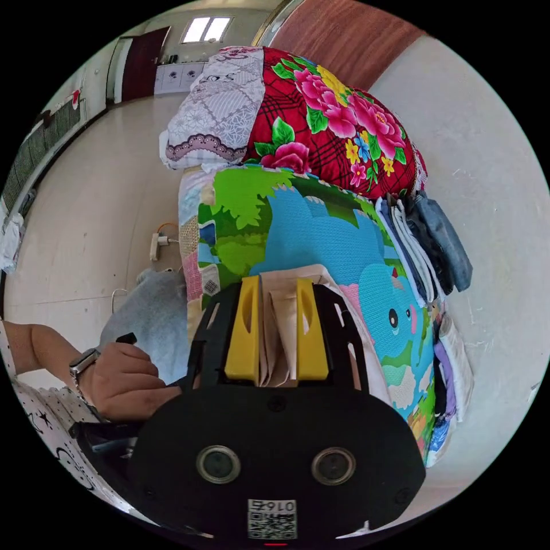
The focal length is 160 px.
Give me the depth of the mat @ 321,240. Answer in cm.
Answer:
roughly 31.7 cm
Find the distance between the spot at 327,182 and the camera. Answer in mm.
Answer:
roughly 399 mm
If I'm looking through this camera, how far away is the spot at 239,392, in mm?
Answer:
roughly 48 mm
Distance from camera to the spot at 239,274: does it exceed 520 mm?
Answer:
no
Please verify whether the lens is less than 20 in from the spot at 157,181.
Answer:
no
